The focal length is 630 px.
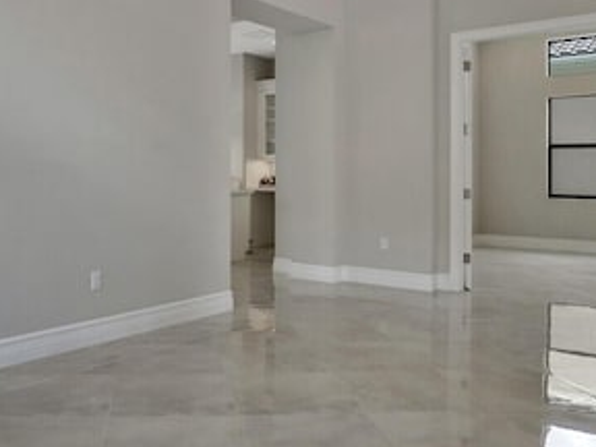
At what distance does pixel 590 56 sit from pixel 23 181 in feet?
28.4

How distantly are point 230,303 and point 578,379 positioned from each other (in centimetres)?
246

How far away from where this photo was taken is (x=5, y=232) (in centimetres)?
342

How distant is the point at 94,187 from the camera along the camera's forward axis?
3.94m

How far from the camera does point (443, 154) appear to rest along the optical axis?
6.34 m

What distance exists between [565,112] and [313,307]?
20.6 ft

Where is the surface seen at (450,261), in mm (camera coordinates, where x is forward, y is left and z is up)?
(6392, -1396, -344)

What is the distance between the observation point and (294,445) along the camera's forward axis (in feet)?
8.92

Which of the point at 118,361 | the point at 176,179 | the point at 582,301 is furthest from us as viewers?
the point at 582,301

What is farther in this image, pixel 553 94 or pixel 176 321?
pixel 553 94

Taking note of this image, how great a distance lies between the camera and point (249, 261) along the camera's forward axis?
7.92 meters

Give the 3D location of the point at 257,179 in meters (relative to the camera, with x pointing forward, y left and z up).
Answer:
(9.38, 0.64, 0.68)

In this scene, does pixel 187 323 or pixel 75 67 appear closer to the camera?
pixel 75 67

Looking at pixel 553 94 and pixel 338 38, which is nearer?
pixel 338 38

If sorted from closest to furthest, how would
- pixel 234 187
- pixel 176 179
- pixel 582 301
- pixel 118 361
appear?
pixel 118 361
pixel 176 179
pixel 582 301
pixel 234 187

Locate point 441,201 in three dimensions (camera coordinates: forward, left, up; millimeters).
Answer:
(6377, -1330, 230)

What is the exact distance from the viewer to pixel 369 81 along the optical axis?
21.4 feet

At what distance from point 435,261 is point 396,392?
121 inches

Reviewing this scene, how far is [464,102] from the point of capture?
250 inches

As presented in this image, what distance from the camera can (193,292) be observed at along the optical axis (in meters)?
4.80

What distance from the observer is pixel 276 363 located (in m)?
3.84

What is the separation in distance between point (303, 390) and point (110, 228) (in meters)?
1.66

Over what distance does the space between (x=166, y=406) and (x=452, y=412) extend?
135 cm
